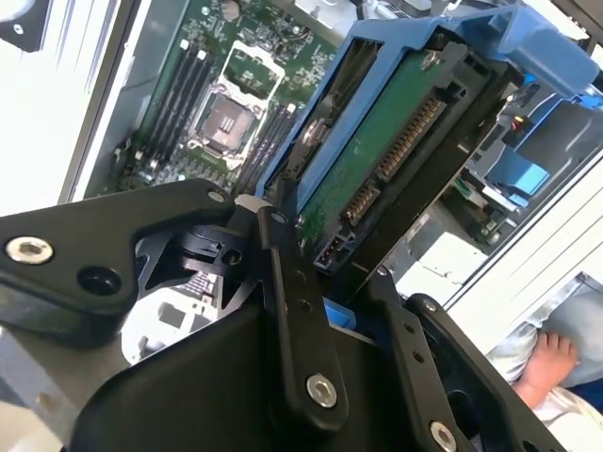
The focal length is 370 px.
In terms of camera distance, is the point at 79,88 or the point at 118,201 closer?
the point at 118,201

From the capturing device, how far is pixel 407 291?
1.366 ft

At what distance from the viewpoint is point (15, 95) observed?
481 millimetres

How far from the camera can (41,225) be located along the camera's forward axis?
7.0 cm

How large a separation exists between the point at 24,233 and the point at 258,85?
16.56 inches

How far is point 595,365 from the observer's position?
1.017 metres

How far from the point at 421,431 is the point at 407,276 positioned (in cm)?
35.1

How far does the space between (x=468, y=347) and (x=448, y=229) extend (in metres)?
0.303

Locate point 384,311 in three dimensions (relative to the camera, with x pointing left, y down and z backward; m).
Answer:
(-0.023, 0.024, -0.102)

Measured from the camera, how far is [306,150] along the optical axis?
0.563ft

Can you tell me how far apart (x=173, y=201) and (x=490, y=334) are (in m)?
0.750

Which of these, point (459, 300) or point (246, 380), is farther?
point (459, 300)

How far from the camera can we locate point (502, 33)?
3.50 inches

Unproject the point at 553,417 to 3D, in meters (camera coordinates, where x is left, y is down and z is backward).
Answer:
(-0.591, 0.451, -0.860)

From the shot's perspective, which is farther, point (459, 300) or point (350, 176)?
point (459, 300)

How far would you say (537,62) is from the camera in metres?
0.082

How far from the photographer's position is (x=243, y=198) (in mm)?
129

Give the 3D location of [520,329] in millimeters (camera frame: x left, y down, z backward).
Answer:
(-469, 223, -785)

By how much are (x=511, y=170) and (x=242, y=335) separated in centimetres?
38.0

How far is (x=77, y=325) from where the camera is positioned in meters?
0.062

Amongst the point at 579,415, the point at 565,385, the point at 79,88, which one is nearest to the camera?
the point at 79,88

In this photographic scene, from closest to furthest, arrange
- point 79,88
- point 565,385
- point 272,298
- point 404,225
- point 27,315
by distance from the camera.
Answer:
1. point 27,315
2. point 272,298
3. point 404,225
4. point 79,88
5. point 565,385

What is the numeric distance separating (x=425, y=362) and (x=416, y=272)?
1.091 feet
